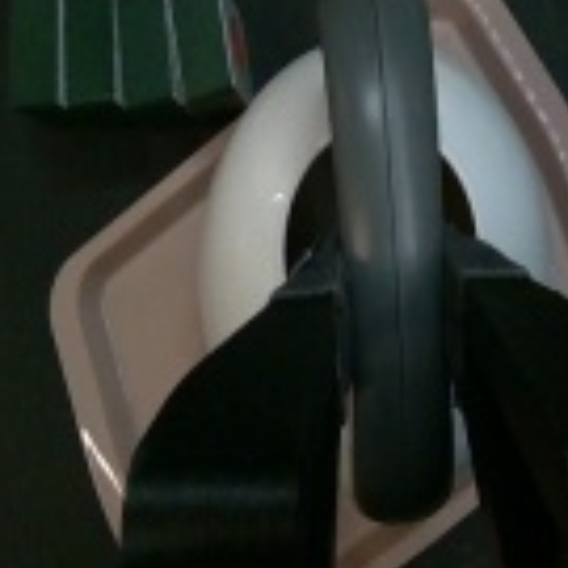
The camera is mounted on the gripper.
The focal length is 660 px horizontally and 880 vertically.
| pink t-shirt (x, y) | Can't see any pink t-shirt. |
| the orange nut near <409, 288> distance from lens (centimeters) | Not in this picture. |
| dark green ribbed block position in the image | <132, 48> |
